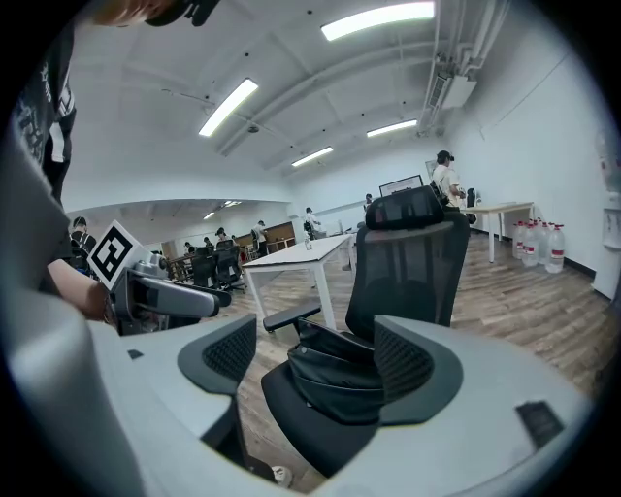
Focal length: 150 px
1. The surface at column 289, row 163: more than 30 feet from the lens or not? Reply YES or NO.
NO
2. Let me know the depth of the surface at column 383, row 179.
~13.6 feet
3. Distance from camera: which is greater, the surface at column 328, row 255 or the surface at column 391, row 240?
the surface at column 328, row 255
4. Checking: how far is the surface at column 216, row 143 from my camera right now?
~9.5 feet
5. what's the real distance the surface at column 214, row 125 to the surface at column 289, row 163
~10.7 feet
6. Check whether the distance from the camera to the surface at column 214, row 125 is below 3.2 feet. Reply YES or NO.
NO
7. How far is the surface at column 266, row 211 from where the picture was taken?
~18.1 feet
